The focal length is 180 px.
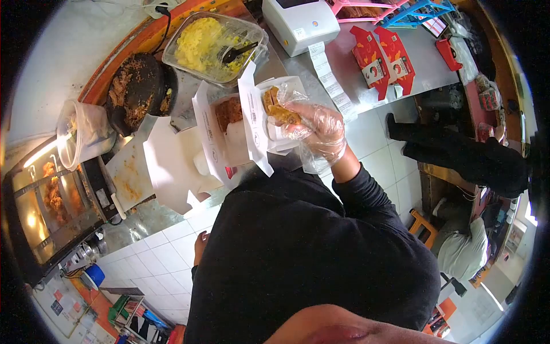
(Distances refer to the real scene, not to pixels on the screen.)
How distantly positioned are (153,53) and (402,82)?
0.925 metres

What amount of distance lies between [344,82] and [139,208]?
3.171 feet

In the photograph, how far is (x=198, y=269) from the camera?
0.246 metres

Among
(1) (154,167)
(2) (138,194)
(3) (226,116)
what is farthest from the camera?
(2) (138,194)

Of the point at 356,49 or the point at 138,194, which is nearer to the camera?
the point at 356,49

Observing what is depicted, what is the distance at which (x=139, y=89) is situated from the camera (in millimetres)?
426

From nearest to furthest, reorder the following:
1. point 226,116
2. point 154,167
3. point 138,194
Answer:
point 154,167
point 226,116
point 138,194

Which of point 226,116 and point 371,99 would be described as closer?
point 226,116

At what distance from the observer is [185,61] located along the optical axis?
38.8cm

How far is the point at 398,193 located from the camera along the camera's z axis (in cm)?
147.3

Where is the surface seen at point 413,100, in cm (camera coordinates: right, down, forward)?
(125.7, -67.6, 108.7)

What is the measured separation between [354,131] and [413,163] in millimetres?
731

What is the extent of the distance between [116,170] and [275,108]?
0.737m

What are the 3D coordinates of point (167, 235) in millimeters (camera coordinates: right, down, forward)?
(-1146, 640, 1584)

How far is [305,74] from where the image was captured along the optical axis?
537 millimetres

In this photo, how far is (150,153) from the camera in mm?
362

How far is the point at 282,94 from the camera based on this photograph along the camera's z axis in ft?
1.505

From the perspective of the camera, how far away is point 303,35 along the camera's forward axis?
380mm

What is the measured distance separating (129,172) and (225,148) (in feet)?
1.456

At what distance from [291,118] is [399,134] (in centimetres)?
158.7

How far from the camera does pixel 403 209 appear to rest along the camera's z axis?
1.528 metres

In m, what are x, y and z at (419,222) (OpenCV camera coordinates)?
(1.576, 0.496, 1.370)

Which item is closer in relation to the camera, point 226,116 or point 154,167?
point 154,167
